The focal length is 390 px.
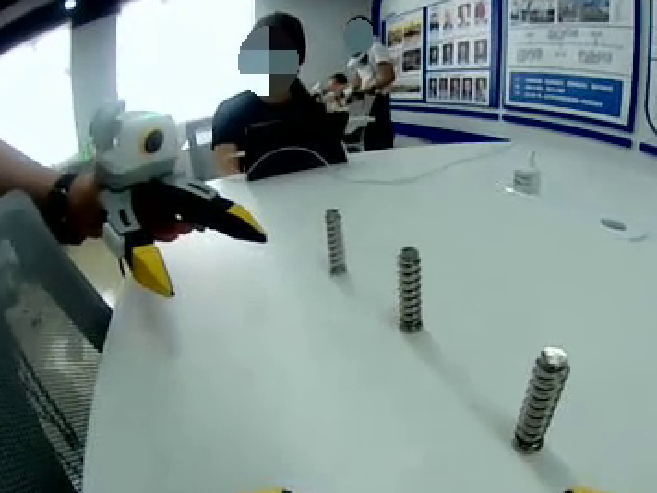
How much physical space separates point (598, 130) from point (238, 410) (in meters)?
2.590

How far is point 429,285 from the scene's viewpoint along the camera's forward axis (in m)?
0.320

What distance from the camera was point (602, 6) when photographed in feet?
5.333

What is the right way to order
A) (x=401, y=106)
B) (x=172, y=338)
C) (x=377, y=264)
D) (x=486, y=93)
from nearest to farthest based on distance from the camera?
(x=172, y=338), (x=377, y=264), (x=486, y=93), (x=401, y=106)

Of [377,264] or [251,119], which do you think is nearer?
[377,264]

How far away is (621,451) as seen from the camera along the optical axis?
5.28 inches

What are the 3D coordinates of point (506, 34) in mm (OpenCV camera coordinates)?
(1234, -1727, 2493)

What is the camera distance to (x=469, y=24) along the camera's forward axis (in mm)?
2870

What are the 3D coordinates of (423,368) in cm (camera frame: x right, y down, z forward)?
(5.7, 7.5, 22.5)

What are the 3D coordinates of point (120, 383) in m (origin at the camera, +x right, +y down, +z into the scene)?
(-0.161, 0.090, 0.248)

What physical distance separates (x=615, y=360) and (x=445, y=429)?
0.434 ft

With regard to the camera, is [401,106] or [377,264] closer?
[377,264]

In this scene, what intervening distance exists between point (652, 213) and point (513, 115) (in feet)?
8.429

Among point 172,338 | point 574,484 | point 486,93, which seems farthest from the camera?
point 486,93

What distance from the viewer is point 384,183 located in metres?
0.666

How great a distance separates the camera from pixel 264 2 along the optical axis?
394.3 cm

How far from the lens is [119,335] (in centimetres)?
31.2

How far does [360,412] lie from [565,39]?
2.777m

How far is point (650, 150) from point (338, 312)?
7.569ft

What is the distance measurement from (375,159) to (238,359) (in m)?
0.716

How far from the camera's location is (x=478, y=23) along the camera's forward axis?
2.756m

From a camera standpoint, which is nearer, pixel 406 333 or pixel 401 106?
pixel 406 333

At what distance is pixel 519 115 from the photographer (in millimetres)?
2622
